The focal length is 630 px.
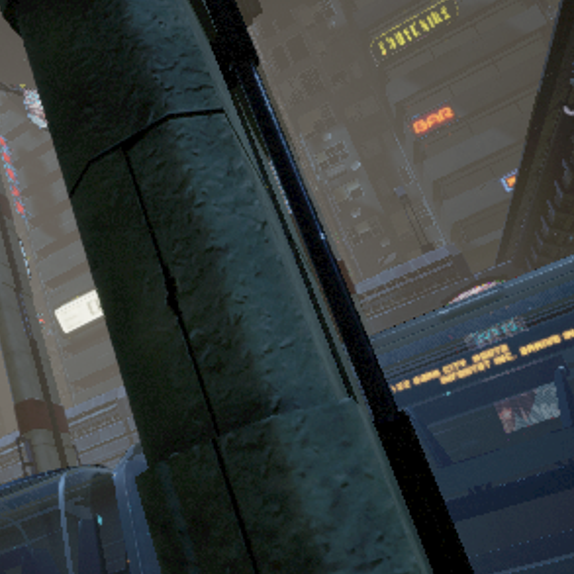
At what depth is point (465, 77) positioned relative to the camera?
147 feet

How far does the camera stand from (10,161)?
2077 inches

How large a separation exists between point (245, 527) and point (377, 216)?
1713 inches

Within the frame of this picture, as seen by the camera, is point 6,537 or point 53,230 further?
point 53,230

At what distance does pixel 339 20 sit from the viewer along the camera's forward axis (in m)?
51.5

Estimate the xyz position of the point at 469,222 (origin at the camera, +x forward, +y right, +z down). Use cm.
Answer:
(4194, 1032, -337)

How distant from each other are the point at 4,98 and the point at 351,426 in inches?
2454

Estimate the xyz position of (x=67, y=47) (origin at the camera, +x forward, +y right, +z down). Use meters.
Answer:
(2.47, -0.85, -0.90)

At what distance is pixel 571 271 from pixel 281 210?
439cm

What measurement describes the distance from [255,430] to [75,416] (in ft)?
112

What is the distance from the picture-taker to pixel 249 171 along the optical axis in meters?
2.40

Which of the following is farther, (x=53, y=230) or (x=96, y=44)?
(x=53, y=230)

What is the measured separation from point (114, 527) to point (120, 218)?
3213 cm

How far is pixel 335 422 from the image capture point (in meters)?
1.87

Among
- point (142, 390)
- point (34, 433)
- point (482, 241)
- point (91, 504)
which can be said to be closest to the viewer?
point (142, 390)

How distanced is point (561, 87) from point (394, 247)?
2462 cm

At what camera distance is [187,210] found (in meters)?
2.14

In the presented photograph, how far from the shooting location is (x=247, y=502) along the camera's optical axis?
174 cm

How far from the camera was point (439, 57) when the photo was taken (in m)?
45.3

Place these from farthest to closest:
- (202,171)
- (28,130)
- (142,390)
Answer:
(28,130)
(202,171)
(142,390)

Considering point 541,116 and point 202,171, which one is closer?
point 202,171

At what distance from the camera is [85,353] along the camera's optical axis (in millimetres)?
46713

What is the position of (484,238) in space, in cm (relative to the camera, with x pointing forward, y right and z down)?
(4105, 1101, -238)
